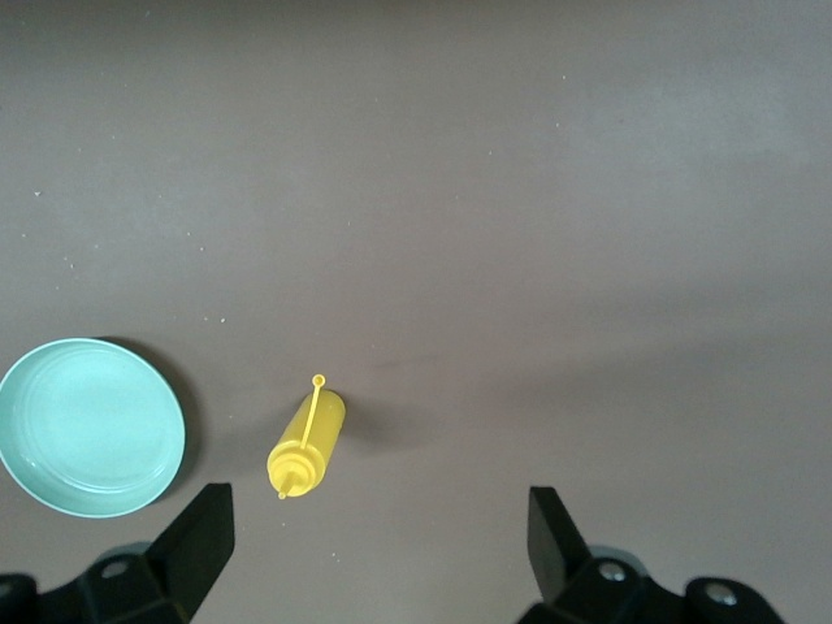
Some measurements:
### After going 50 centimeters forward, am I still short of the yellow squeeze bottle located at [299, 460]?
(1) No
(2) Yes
1

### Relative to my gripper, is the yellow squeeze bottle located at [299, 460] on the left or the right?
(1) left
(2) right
1

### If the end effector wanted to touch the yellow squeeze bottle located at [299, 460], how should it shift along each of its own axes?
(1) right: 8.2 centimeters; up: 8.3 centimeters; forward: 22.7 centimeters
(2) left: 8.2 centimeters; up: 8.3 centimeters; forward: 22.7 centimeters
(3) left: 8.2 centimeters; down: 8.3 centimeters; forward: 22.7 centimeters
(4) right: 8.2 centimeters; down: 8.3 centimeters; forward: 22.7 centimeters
3

